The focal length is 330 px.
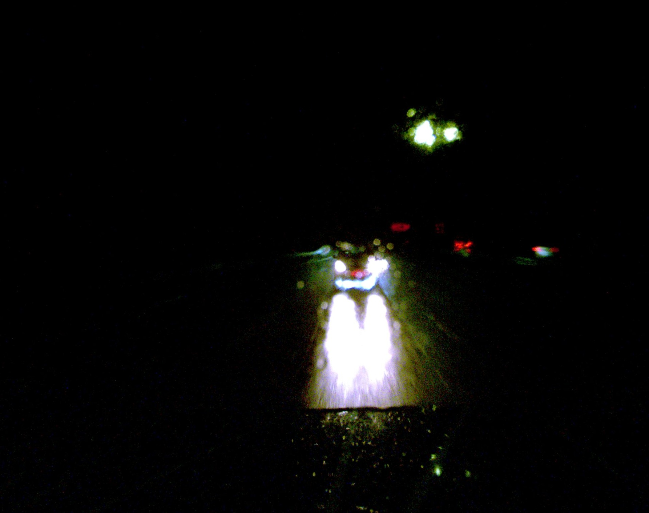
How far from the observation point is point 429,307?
25.9 ft

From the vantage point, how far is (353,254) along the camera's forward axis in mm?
11653

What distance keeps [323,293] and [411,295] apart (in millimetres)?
2906

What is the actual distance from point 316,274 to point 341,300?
6040 millimetres

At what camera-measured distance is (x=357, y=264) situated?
463 inches

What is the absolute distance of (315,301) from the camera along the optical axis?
374 inches

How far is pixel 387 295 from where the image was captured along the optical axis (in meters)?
10.00

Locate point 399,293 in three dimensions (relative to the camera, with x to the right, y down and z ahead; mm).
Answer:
(2275, 1149, 10022)

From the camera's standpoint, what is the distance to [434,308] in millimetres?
7846

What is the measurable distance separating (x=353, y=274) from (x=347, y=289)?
1.81 ft

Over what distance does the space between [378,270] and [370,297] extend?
2.25 metres

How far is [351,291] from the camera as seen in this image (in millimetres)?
11008

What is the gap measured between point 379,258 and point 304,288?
294cm

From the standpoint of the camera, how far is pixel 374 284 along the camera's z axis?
39.1 ft

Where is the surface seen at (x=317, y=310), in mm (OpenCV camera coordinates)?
(-165, 1310, 8153)

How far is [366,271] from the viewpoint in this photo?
11.6m

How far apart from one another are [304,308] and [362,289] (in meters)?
3.14

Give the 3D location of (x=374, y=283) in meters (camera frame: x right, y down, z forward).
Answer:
(1.79, 0.98, 11.80)
